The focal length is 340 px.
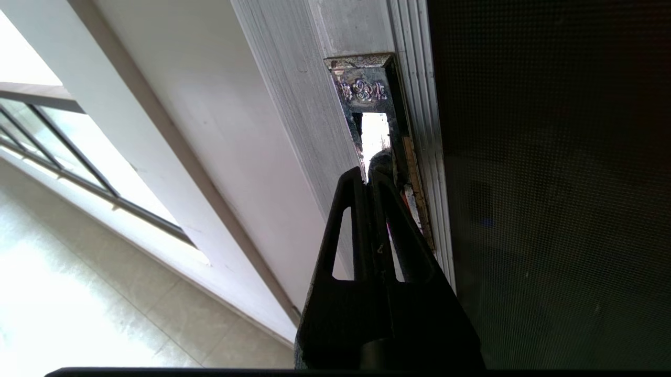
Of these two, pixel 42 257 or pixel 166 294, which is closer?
pixel 166 294

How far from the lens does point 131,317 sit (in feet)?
6.757

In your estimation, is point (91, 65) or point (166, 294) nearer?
point (91, 65)

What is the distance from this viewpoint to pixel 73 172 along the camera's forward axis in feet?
8.060

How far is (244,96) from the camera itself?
0.529 meters

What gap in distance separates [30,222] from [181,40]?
4.088 m

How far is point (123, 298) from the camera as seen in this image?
2.202m

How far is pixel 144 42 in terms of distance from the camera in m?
0.599

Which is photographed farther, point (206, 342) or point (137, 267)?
point (137, 267)

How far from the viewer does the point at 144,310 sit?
2069mm

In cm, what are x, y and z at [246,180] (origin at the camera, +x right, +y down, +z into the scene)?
(-19.4, -1.8, 73.8)

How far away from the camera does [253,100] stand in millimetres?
520

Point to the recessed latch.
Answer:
(375, 131)

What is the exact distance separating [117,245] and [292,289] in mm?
2217

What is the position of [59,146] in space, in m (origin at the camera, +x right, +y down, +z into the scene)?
(-1.643, -0.251, 2.014)

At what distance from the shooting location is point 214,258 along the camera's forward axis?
1303mm

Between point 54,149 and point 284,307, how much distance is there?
1.986 meters

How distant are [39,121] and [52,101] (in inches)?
29.06
